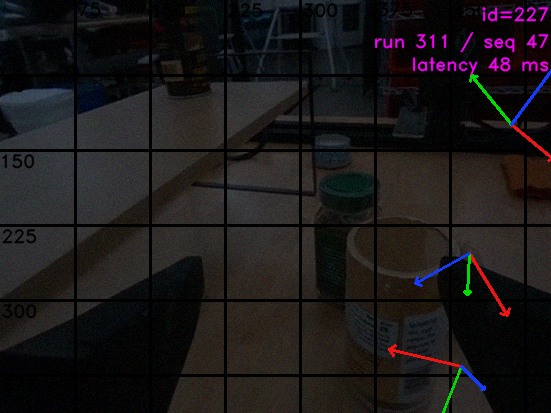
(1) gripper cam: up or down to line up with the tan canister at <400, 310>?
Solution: down
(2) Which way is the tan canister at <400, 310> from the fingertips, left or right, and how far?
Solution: right by 4.5 cm
